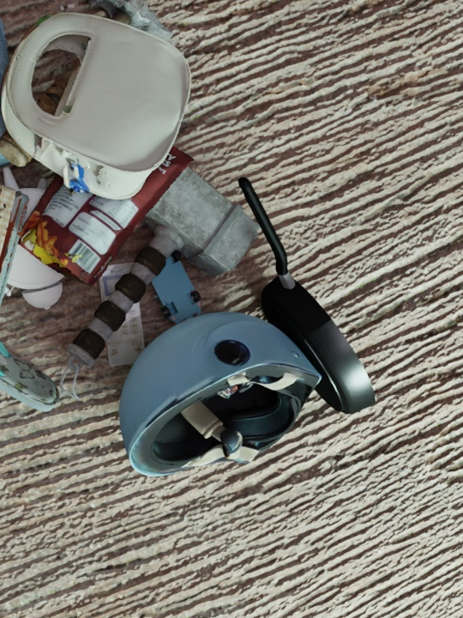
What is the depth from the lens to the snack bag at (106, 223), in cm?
93.9
